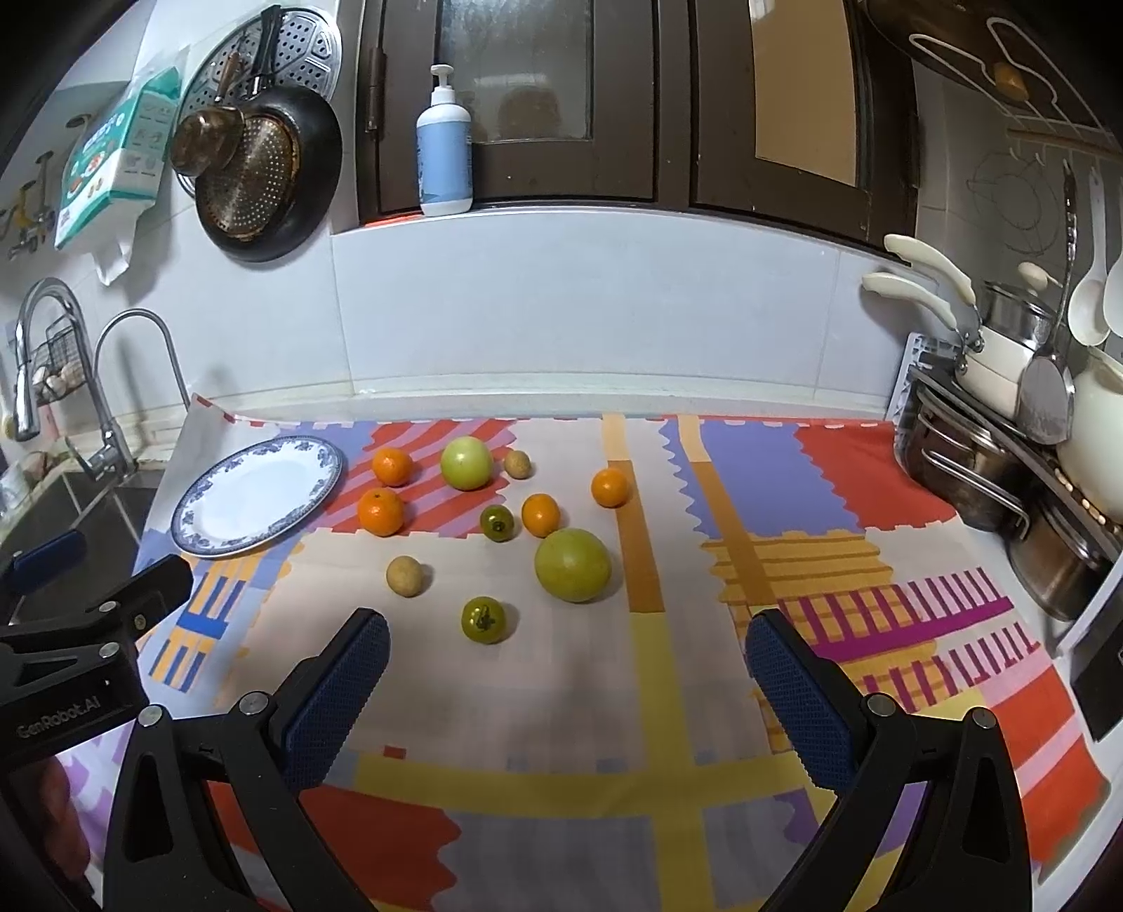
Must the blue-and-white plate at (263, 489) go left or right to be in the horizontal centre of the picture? Right.
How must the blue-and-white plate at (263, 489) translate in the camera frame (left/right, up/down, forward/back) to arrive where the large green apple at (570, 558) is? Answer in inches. Right 13.3 inches; down 1.6 inches; back 4.8 inches.
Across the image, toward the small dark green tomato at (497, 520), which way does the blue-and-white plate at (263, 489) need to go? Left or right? Right.
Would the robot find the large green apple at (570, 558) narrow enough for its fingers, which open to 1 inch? Nope.
